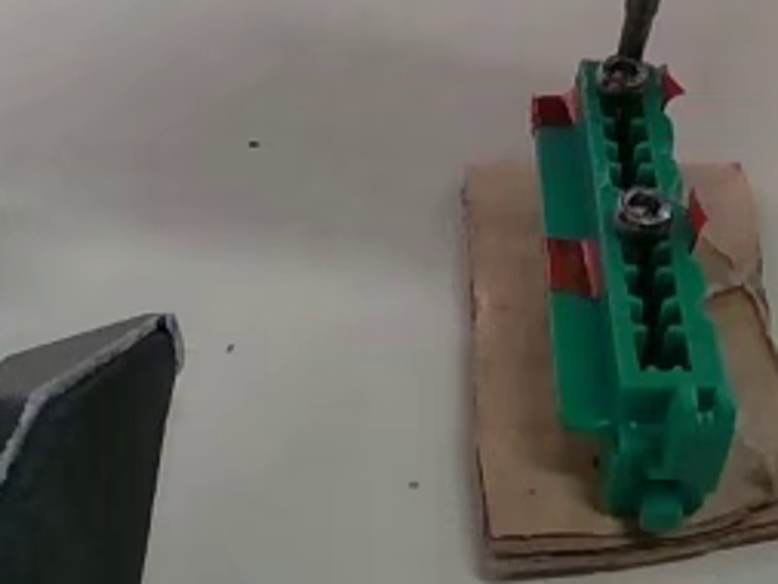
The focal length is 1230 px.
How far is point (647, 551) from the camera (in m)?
0.098
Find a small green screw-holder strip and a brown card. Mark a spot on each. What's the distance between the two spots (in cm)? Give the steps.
Small green screw-holder strip: at (641, 376), depth ≈ 9.4 cm
Brown card: at (545, 527), depth ≈ 9.8 cm
Gap in the image plane ≈ 1.4 cm
Depth gap = 9.8 - 9.4 = 0.4 cm
Total distance = √(gap in the image plane² + depth gap²) = √(1.4² + 0.4²) = 1.5 cm
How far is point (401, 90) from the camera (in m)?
0.143
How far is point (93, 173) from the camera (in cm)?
13.2
